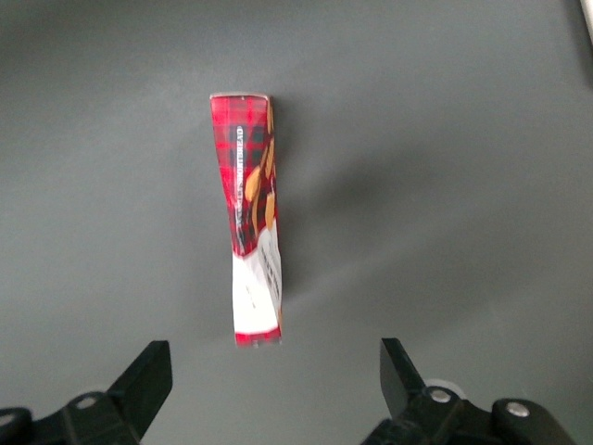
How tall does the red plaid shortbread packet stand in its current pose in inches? 4.4 inches
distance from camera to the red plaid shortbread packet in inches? 9.9 inches
